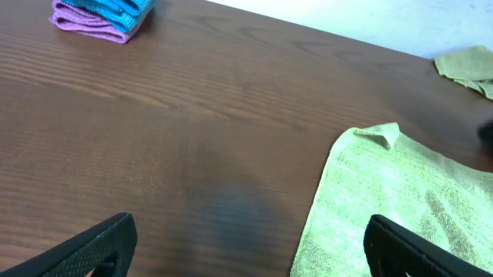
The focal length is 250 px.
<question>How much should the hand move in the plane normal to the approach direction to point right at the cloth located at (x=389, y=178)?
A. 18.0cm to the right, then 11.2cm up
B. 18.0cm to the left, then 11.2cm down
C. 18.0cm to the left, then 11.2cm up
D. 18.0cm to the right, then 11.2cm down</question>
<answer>D</answer>
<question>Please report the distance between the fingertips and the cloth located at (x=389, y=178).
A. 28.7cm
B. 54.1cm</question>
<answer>A</answer>
